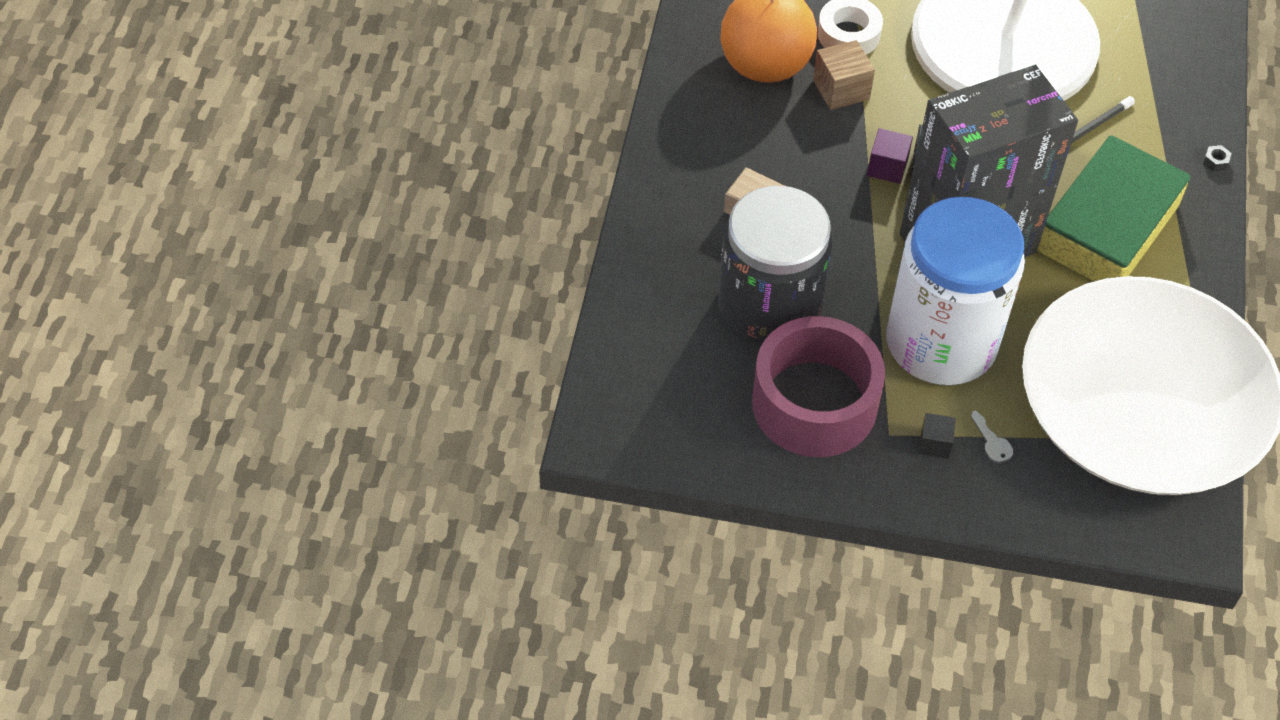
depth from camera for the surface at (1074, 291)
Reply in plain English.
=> The depth at the surface at (1074, 291) is 1.44 metres.
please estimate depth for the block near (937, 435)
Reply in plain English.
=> Along the camera's viewing axis, the block near (937, 435) is 1.39 metres out.
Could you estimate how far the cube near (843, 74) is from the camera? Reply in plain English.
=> Measured from the camera, the cube near (843, 74) is 1.57 metres away.
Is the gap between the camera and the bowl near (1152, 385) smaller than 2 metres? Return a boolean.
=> True
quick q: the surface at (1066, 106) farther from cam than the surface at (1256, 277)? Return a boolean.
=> False
